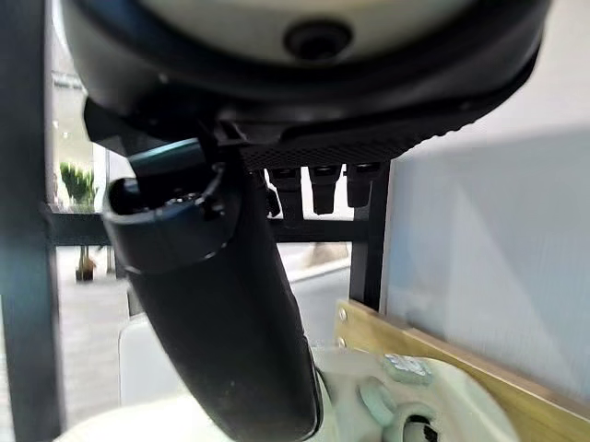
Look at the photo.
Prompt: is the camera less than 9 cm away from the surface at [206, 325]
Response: Yes

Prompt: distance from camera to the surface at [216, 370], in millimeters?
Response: 69 mm

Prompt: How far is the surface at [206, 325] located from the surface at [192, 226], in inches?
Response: 0.9 in

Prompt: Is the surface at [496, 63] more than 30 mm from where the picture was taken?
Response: Yes

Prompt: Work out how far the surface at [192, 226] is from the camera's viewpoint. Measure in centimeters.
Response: 5.4 cm

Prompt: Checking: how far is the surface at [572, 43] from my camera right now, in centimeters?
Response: 14.9 cm

